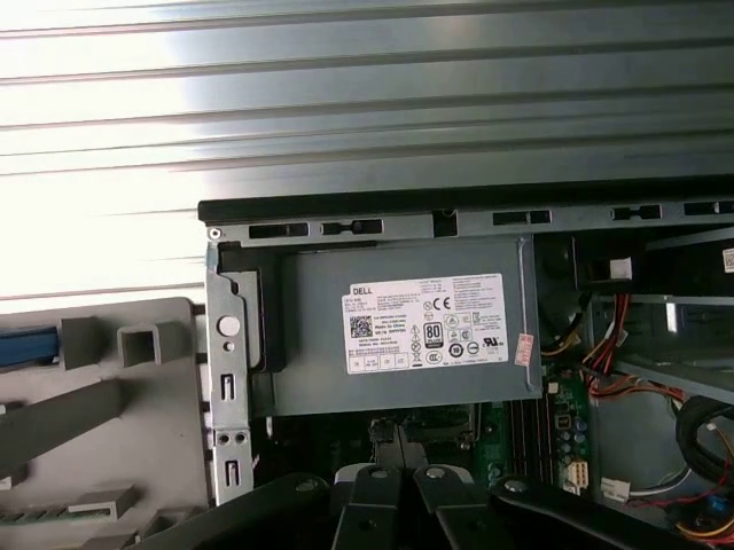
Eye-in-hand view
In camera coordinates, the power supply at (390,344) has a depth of 21 centimetres.
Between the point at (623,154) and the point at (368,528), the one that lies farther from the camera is the point at (623,154).
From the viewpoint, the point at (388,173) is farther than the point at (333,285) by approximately 16 centimetres.
